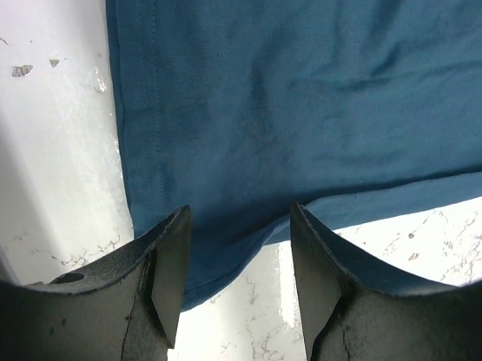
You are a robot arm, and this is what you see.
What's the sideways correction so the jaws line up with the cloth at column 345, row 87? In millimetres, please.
64 millimetres to the right
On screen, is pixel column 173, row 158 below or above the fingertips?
above
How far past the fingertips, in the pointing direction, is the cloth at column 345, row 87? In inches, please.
3.5 inches
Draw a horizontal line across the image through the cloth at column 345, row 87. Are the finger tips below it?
yes
